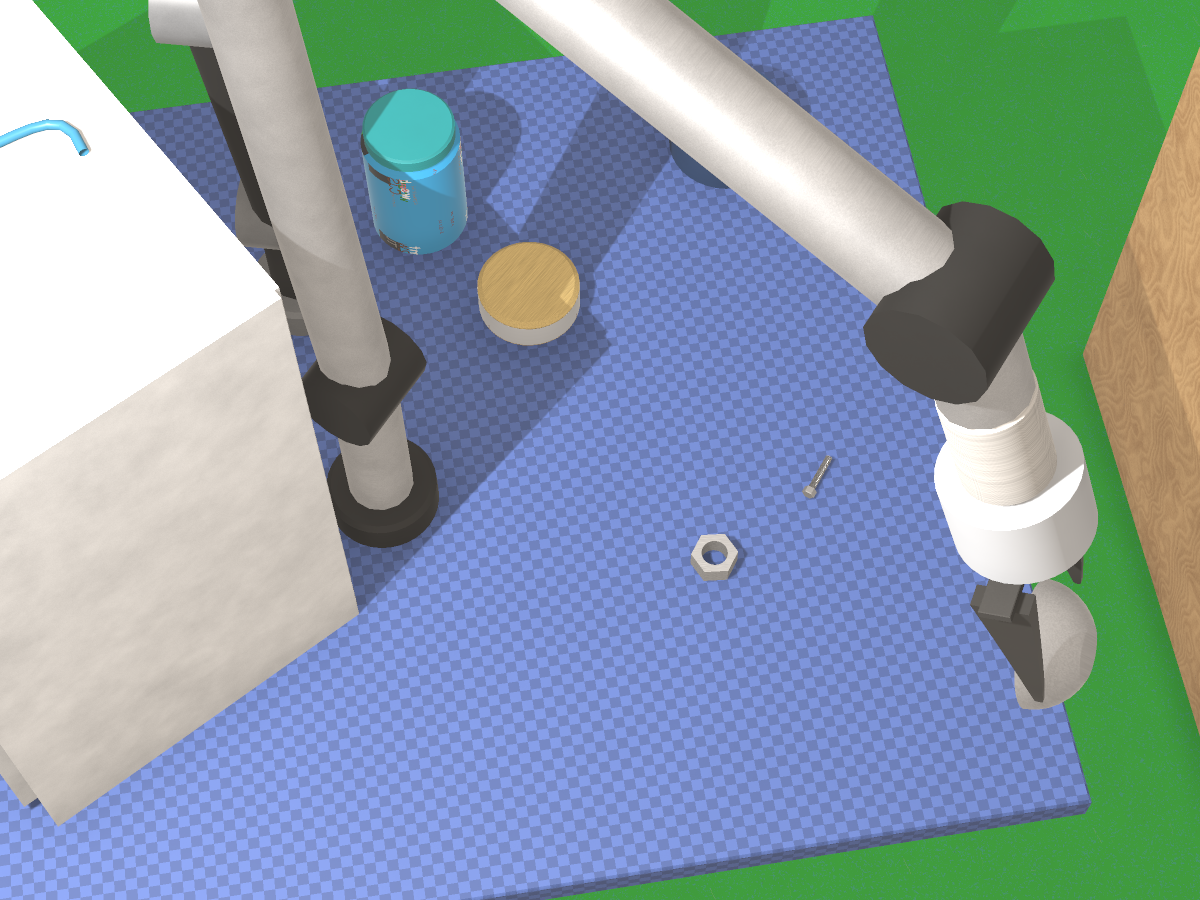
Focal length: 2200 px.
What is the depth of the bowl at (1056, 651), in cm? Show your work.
Real span ≈ 7.2 cm
Edges: (1044, 708), (1071, 590)
Apparent span = √((1071 − 1044)² + (708 − 590)²) = 121 px
Depth = focal length × real span ÷ apparent span = 2200 × 7.2 ÷ 121 = 130.9 cm
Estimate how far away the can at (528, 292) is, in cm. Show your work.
Real span ≈ 8.8 cm
Edges: (528, 242), (528, 344)
Apparent span = 344 − 242 = 102 px
Depth = focal length × real span ÷ apparent span = 2200 × 8.8 ÷ 102 = 189.8 cm
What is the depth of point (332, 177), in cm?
136.4
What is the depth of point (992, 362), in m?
1.030
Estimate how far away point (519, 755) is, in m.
1.660
